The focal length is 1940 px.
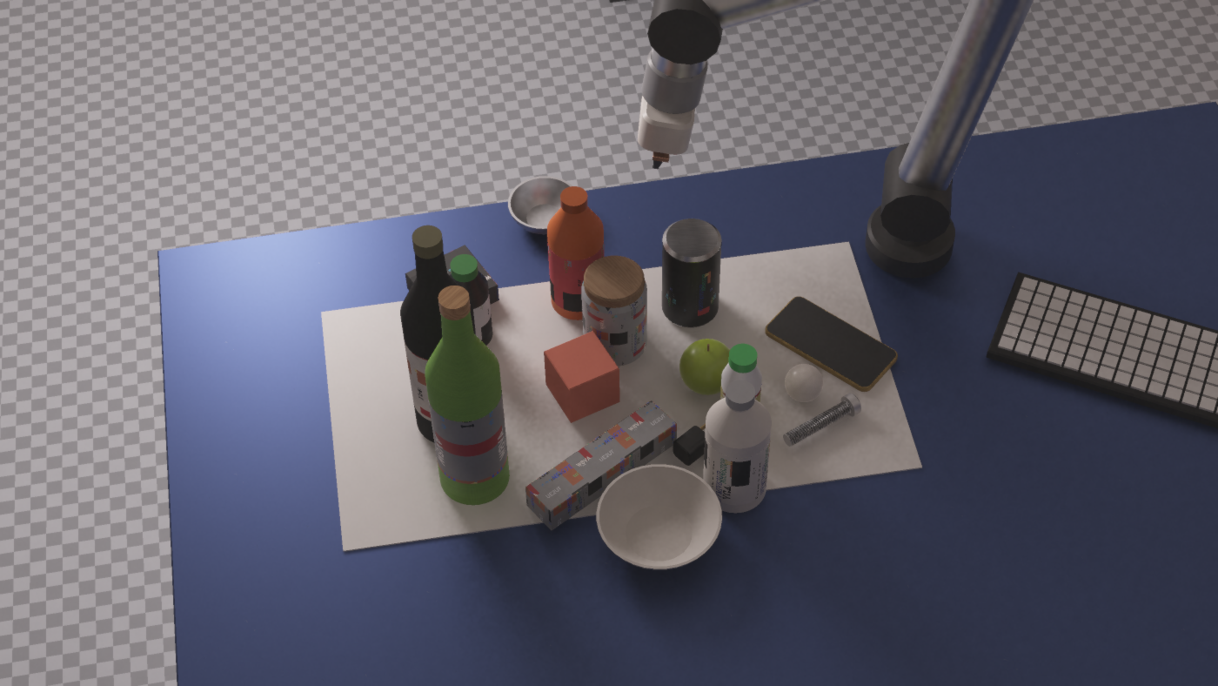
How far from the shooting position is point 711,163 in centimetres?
337.0

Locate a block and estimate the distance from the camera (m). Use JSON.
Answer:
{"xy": [582, 376], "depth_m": 2.119}

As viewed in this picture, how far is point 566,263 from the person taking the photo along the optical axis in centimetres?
217.5

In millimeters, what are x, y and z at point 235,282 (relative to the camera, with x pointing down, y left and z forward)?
(-72, 442, 2296)

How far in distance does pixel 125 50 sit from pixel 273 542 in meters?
1.768

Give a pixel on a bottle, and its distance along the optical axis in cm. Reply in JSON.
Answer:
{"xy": [738, 448], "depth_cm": 198.7}

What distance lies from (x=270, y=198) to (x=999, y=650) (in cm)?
176.9

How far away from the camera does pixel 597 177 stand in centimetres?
335.3

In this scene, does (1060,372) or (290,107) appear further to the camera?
(290,107)

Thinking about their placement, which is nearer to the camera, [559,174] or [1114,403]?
[1114,403]

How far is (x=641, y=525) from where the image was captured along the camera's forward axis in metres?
2.065

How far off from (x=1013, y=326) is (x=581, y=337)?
49.7cm

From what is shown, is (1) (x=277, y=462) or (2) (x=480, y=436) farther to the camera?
(1) (x=277, y=462)

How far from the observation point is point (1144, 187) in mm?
2372

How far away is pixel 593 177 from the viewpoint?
3.353m

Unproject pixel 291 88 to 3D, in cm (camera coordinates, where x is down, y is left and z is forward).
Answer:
(-46.0, 57.4, 350.4)

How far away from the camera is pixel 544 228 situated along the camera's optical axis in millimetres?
2301

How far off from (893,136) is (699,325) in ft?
4.209

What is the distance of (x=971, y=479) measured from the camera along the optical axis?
2104 millimetres
